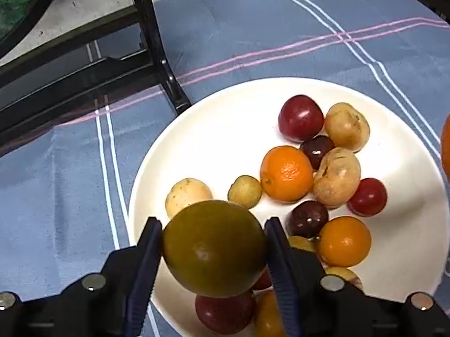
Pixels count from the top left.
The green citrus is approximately 3.7 cm in width.
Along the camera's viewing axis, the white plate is 28.5 cm out.
